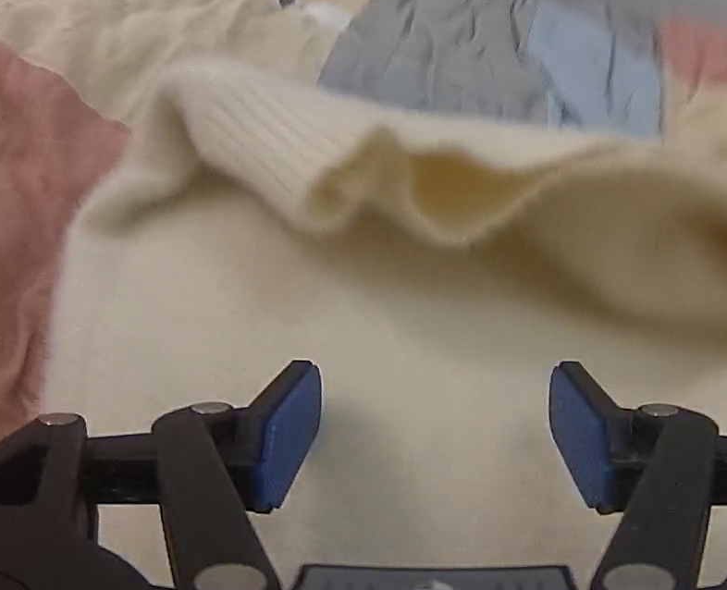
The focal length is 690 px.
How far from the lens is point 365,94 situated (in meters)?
0.42

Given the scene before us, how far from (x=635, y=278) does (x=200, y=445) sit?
0.14 meters

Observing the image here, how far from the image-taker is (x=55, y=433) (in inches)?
3.78

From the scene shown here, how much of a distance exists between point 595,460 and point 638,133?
501 millimetres

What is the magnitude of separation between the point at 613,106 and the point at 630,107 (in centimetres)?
2.4

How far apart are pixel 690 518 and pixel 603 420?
39mm

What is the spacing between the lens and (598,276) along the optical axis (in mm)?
194

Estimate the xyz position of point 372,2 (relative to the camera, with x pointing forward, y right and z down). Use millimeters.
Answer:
(522, 4, -231)

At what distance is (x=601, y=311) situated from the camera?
195 millimetres

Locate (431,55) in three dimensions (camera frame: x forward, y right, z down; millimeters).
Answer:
(485, 48, -173)

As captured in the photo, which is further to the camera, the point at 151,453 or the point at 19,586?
the point at 151,453

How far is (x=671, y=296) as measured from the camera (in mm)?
192

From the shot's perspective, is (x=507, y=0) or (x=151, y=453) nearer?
(x=151, y=453)

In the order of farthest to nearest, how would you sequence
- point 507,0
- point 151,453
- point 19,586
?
point 507,0 > point 151,453 > point 19,586

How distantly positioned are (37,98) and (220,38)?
5.25 inches

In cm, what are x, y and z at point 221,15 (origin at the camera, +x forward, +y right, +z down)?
(41.5, -9.4, -17.5)

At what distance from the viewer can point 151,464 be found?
0.10m

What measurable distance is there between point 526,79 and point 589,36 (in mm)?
176

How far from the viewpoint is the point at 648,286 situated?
0.19m

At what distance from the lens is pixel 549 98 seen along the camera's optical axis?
19.60 inches

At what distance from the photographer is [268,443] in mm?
109

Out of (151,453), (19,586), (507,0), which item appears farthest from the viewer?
(507,0)
